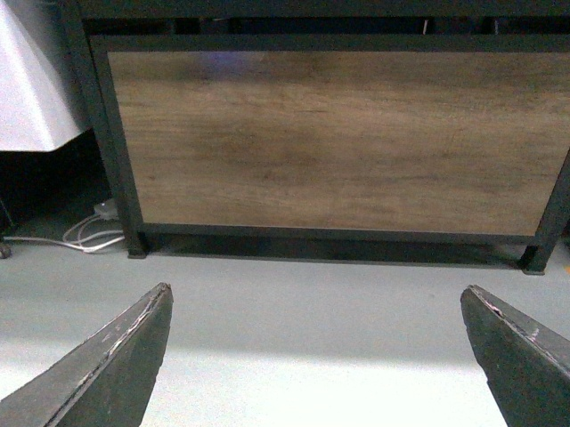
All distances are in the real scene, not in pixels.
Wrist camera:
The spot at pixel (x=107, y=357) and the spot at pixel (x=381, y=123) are 73.8 cm apart.
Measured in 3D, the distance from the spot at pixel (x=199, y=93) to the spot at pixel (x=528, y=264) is 88.7 cm.
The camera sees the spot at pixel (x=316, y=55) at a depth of 67.5 cm.
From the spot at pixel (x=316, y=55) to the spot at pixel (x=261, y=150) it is 22.5 cm.
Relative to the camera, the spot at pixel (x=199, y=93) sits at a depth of 72.6 cm.
